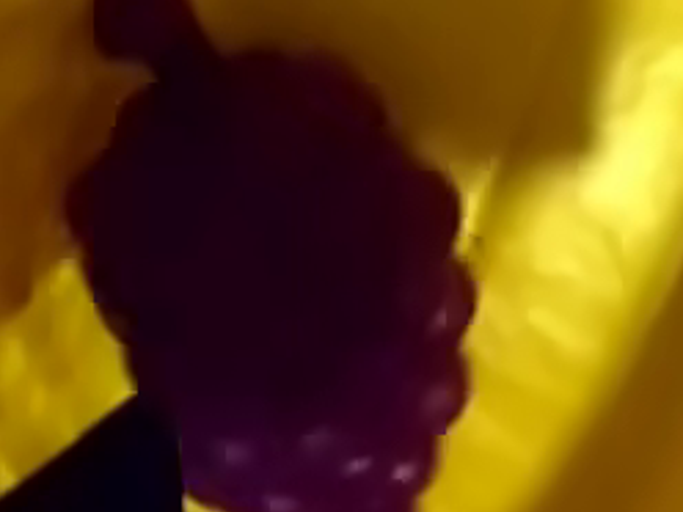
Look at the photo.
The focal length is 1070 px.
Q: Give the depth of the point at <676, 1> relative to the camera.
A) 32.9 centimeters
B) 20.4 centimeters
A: B)
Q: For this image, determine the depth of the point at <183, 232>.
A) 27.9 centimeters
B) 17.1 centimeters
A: B)
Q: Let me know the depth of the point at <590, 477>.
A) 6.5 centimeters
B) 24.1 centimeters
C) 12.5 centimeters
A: B)
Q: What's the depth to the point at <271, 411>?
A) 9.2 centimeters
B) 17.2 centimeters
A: B)
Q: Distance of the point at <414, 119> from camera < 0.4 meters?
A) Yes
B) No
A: A)
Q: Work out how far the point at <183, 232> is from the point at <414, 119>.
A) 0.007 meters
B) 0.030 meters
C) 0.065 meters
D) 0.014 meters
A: C)
